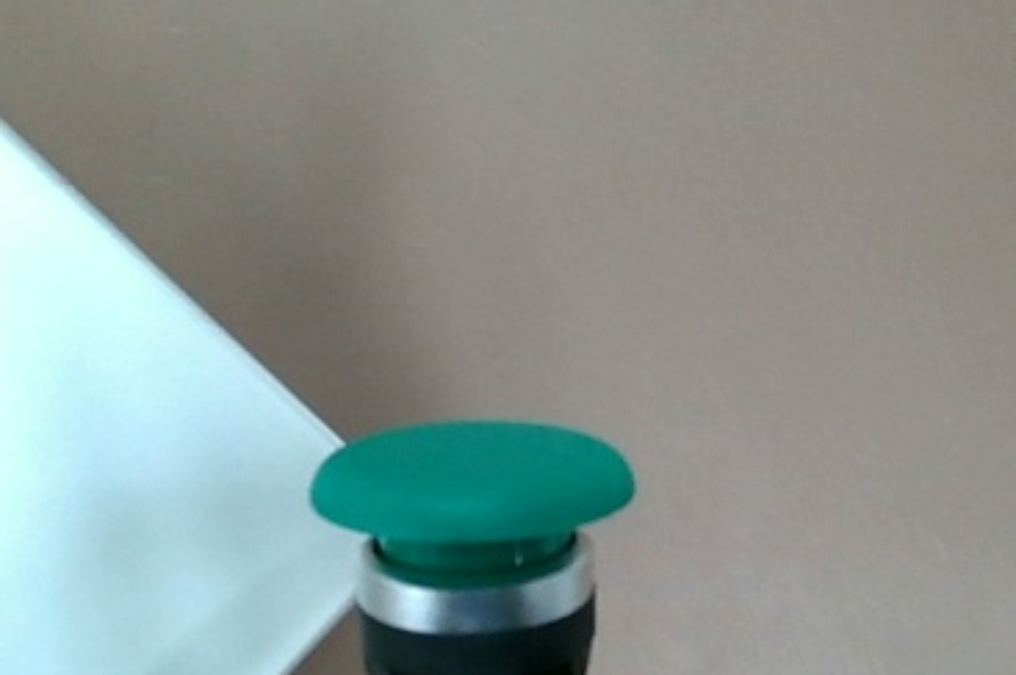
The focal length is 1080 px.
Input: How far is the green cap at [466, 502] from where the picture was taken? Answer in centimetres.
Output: 12.8
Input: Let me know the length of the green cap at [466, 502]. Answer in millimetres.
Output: 39
